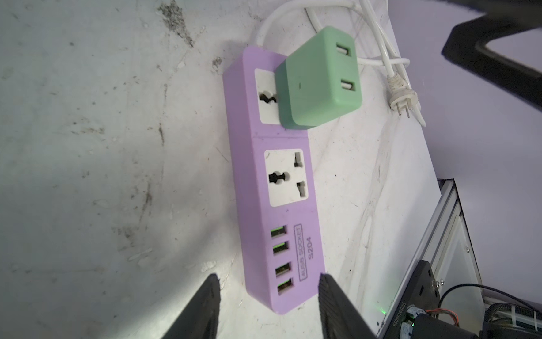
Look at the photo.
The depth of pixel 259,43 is 17.2 cm.
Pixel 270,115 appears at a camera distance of 13.6 cm.
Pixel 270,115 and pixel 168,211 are 8.4 cm apart.
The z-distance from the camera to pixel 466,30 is 10.5 cm.
